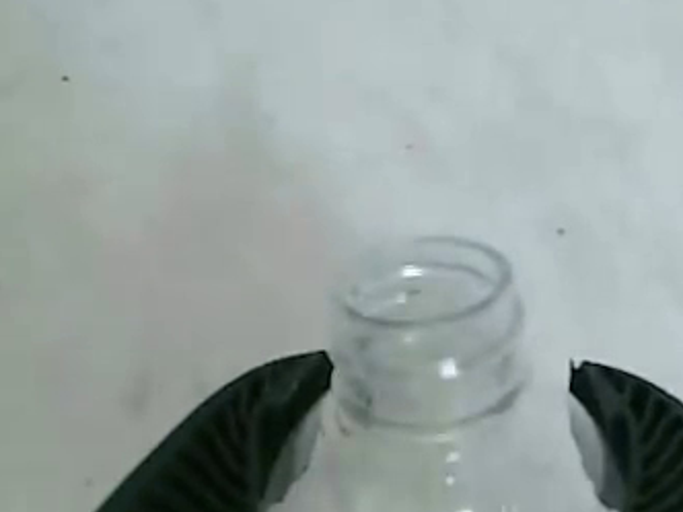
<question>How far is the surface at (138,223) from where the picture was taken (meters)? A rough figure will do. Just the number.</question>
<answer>0.16</answer>
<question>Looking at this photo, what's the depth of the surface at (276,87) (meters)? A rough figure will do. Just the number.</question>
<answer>0.15</answer>
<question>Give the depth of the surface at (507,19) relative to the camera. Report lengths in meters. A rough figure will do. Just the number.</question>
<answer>0.14</answer>
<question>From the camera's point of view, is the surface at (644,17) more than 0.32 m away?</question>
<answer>No</answer>
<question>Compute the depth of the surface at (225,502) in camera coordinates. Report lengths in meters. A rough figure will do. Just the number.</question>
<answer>0.10</answer>
